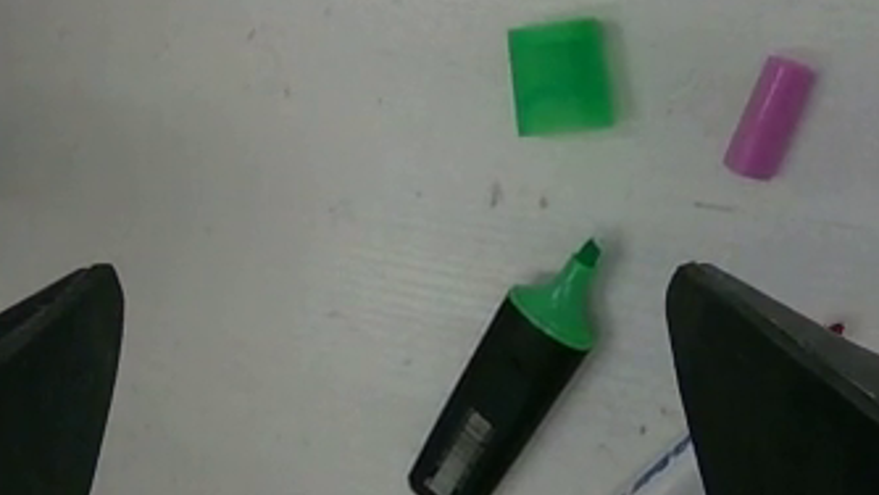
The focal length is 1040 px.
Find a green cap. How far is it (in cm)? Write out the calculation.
Pixel: (553, 306)
Endpoints: (556, 276), (596, 338)
Apparent size = √((596 − 556)² + (338 − 276)²) = 74 px
Physical size ≈ 2.1 cm
Depth = focal length × physical size / apparent size = 1040 × 2.1 / 74 = 29.5 cm
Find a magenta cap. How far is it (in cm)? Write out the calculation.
Pixel: (777, 106)
Endpoints: (746, 177), (795, 61)
Apparent size = √((795 − 746)² + (177 − 61)²) = 126 px
Physical size ≈ 3.2 cm
Depth = focal length × physical size / apparent size = 1040 × 3.2 / 126 = 26.4 cm
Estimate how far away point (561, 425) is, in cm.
30.0
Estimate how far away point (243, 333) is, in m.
0.36
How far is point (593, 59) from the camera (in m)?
0.28
